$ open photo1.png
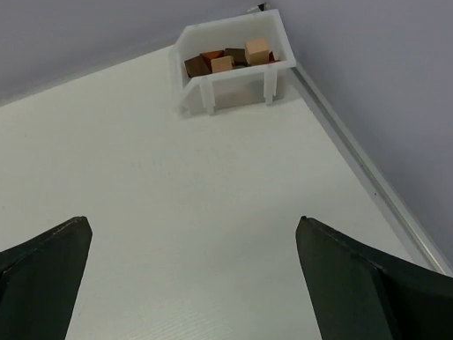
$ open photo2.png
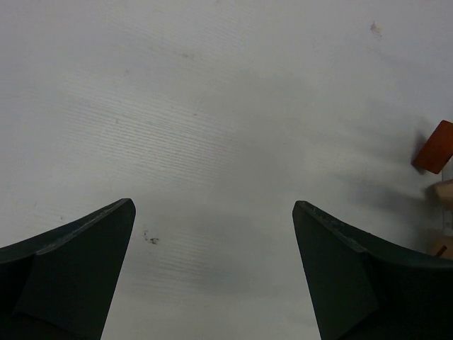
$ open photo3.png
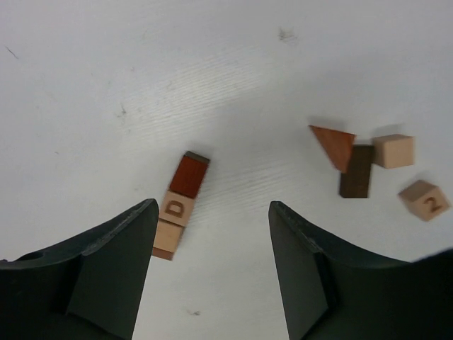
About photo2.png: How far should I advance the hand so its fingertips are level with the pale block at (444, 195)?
11.1 cm
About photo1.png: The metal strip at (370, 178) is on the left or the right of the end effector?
right
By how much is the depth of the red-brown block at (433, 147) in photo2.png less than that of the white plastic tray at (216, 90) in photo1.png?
17.6 cm
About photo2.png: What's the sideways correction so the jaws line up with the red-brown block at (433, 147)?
right by 25.3 cm
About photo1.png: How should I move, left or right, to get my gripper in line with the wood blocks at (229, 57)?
right
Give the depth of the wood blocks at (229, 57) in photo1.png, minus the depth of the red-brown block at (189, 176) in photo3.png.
23.6 cm
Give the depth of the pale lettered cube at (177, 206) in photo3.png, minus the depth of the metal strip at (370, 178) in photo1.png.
-19.3 cm
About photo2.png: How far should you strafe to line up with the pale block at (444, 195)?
right by 27.4 cm
